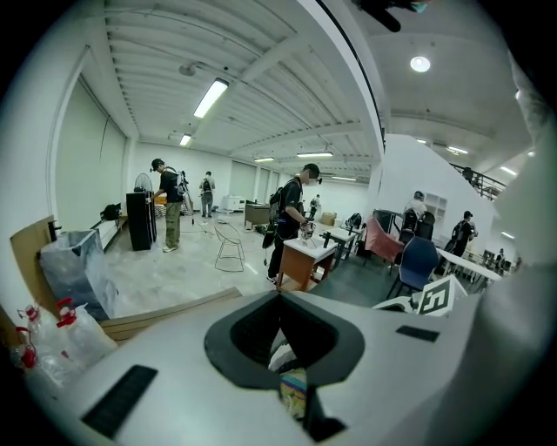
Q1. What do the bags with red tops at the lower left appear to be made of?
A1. They appear to be made of translucent plastic.

Q2. What is the distance between the spot at pixel <336, 270> and the spot located at <299, 260>, measured point to point (centimetres)? No need to be exact.
A2. roughly 100 cm

Q3. whats closer to the camera the spot at pixel <173, 199> or the spot at pixel <164, 226>
A3. the spot at pixel <173, 199>

Q4. Of the spot located at <299, 260> and the spot at pixel <169, 219>, which sits deeper in the scene?
A4. the spot at pixel <169, 219>

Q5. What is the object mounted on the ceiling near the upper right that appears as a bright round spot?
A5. A round ceiling light.

Q6. Is the spot at pixel <343, 125> more in the foreground than the spot at pixel <245, 126>? (Y/N)
A6. Y

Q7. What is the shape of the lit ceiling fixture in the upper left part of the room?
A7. The fixture has a long, narrow rectangular shape.

